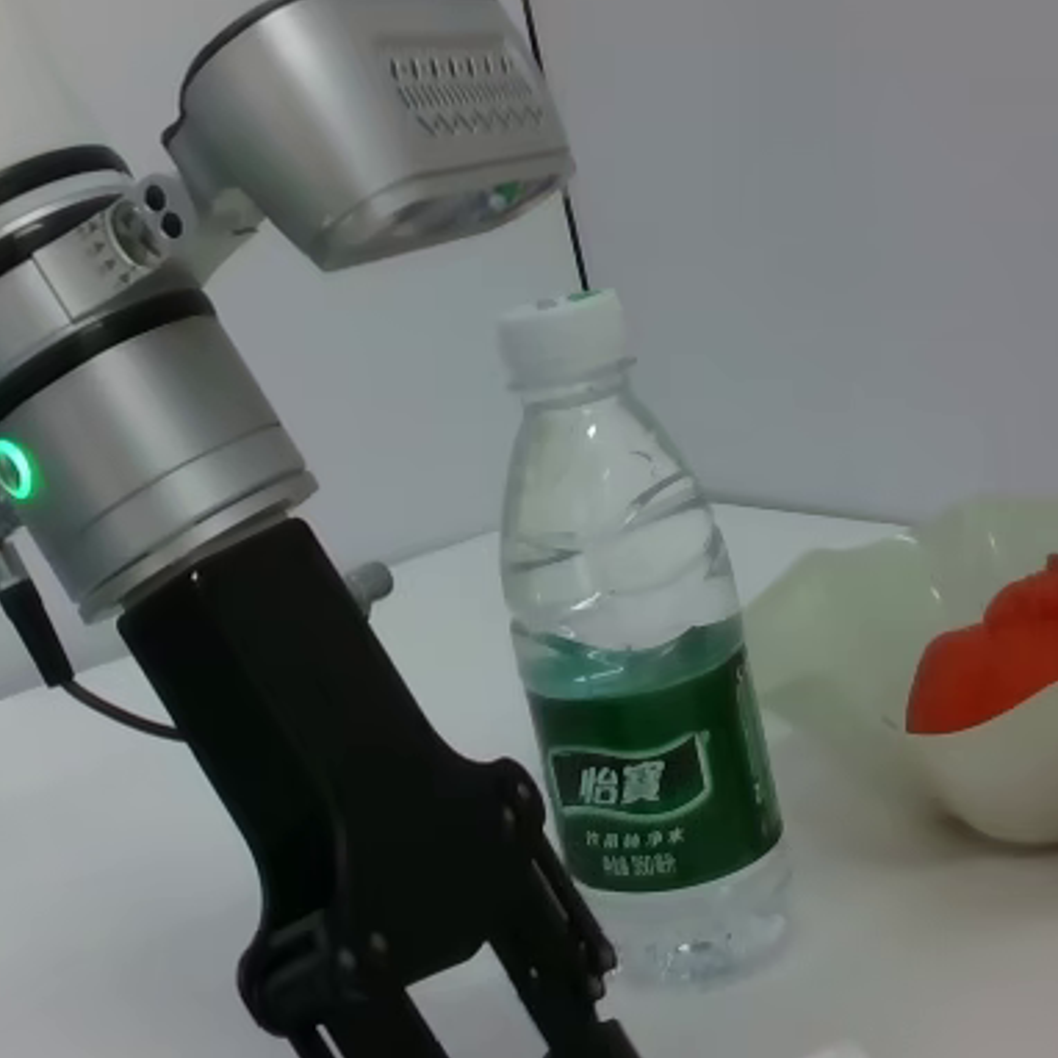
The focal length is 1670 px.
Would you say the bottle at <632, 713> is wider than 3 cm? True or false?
true
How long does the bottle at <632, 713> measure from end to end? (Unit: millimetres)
It's about 176 mm long.
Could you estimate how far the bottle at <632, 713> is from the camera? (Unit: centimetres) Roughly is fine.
Roughly 42 cm.
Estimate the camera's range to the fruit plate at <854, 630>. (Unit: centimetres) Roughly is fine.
About 56 cm.
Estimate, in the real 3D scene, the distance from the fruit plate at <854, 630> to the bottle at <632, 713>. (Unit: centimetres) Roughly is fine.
Around 17 cm.
